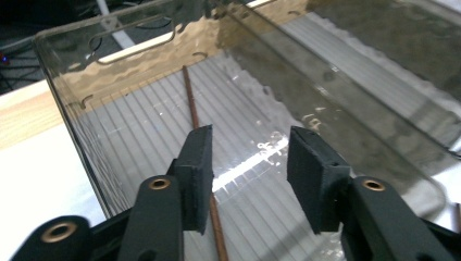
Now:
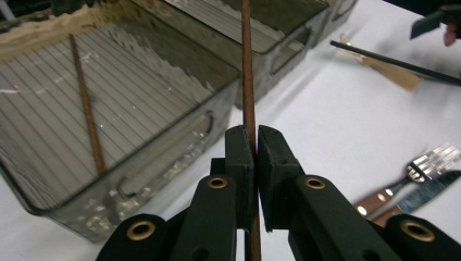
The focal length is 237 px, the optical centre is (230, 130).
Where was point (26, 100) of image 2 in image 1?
[141, 146]
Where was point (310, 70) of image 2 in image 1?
out of view
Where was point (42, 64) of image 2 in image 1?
[156, 101]
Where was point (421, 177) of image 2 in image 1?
out of view
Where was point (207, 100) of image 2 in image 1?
hidden
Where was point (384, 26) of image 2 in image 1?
out of view
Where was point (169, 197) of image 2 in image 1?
out of view
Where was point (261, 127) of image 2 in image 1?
on the gripper
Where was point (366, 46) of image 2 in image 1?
out of view
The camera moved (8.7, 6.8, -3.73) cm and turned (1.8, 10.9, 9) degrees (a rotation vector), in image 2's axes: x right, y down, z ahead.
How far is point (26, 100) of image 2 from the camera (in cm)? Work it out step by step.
Match in image 1: (141, 146)
Lens distortion: small
Without the rotation = (141, 146) rotated by (-1.8, -10.9, -9) degrees = (89, 174)
Parallax in y = 174 − 100 = 74 px
Pixels from centre = 174 − 130 = 44 px
Depth = (focal length × move down − pixels from centre × move ahead) / parallax = (237 × 6.8 − 44 × (-3.73)) / 74 = (1611.6 − (-164.12)) / 74 = 1775.72 / 74 = 24.0 cm
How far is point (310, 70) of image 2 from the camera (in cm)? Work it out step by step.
Match in image 1: out of view, so can't triangulate
Depth by eye ≈ 32.6 cm
